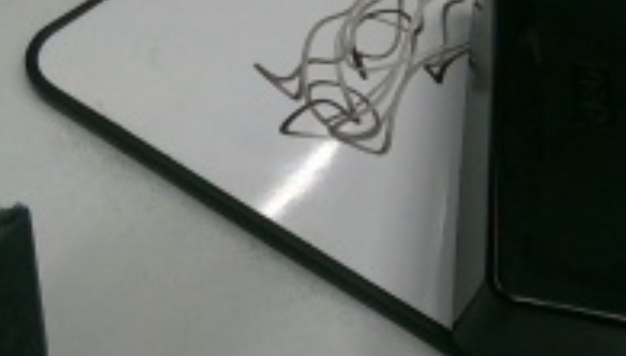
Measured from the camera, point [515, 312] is 0.13 meters away.
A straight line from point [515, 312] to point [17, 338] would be 0.09 meters long.
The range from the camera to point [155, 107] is 0.18 meters.
